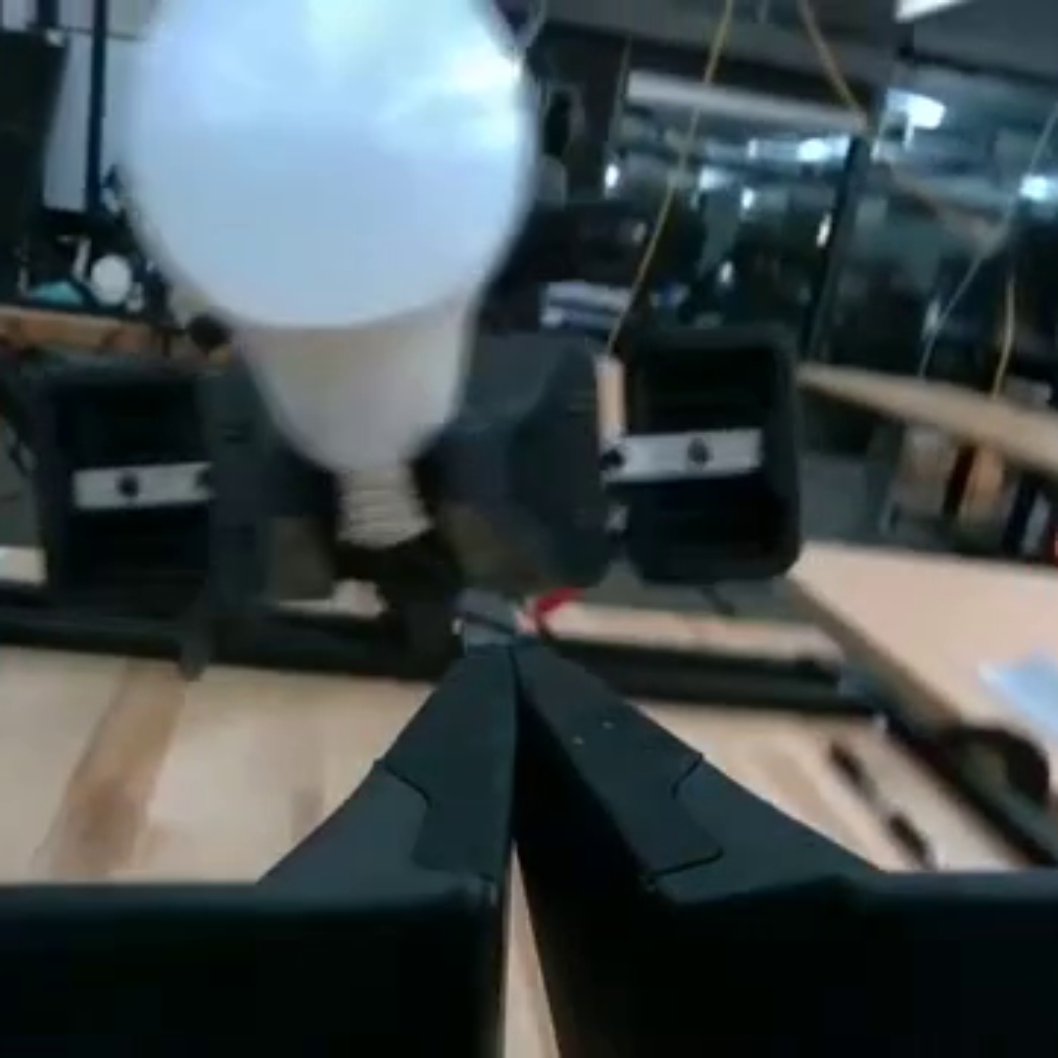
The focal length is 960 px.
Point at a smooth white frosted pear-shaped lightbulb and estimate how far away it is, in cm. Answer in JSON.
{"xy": [330, 116], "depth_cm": 12.1}
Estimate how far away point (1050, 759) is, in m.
0.694
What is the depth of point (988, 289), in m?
4.057
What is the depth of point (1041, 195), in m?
4.325
